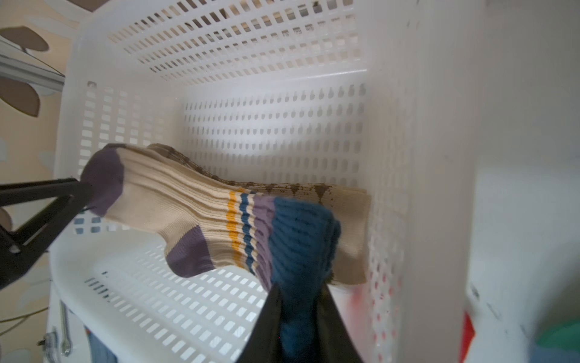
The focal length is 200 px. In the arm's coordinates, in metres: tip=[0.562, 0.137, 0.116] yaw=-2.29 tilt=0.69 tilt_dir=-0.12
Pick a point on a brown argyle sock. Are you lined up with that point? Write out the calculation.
Brown argyle sock: pixel (283, 185)
Going straight down, the gripper lands at: (338, 250)
Offset right in the picture ~ -0.050 m
Offset up in the picture ~ 0.054 m
Picture right, in the arm's axes = (cos(yaw), sin(yaw)) = (cos(-2.29), sin(-2.29)) = (-0.659, -0.752)
Picture up, in the arm's axes = (-sin(yaw), cos(yaw)) = (0.752, -0.659)
Move = offset right * picture right + offset up * picture up = -0.050 * (-0.659, -0.752) + 0.054 * (0.752, -0.659) = (0.074, 0.002) m
New position = tip + move = (0.562, 0.137) + (0.074, 0.002) = (0.636, 0.139) m
Distance to move = sqrt(0.074**2 + 0.002**2) = 0.074 m
Lined up (within 0.02 m)? 0.074 >= 0.02, so no
